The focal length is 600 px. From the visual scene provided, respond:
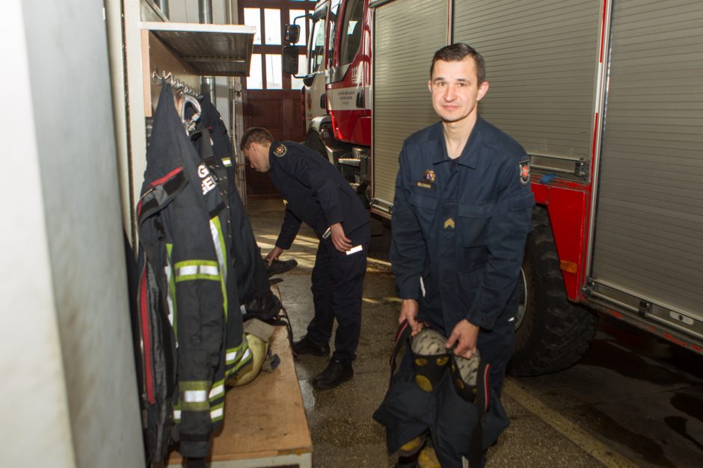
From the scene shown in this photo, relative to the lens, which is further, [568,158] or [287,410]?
[568,158]

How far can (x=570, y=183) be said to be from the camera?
136 inches

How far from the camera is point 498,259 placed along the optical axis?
2504 mm

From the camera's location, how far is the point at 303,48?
519 inches

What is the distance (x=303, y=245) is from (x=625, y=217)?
18.8ft

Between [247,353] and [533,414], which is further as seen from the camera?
[533,414]

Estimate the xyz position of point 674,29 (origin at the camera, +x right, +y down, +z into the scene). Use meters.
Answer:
(1.47, -0.93, 2.71)

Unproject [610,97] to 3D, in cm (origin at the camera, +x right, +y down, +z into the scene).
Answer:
(136, -72, 312)

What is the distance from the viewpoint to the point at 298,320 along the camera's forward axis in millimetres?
5348

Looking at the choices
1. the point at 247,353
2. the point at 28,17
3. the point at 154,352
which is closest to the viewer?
the point at 28,17

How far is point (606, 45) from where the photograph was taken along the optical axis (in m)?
3.09

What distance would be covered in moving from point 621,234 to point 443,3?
227cm

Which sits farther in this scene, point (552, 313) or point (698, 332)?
point (552, 313)

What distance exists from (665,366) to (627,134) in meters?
2.14

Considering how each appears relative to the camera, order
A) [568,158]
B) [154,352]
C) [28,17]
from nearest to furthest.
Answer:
1. [28,17]
2. [154,352]
3. [568,158]

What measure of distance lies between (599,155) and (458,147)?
3.49 ft

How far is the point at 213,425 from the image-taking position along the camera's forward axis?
1.99 meters

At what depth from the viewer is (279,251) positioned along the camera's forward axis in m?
4.51

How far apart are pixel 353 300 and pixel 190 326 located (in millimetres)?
2199

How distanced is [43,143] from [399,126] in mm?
4527

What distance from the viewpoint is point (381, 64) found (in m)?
5.83

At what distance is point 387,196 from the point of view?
19.3 ft

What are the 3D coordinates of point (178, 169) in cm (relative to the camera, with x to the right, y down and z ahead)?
(-56, -21, 193)
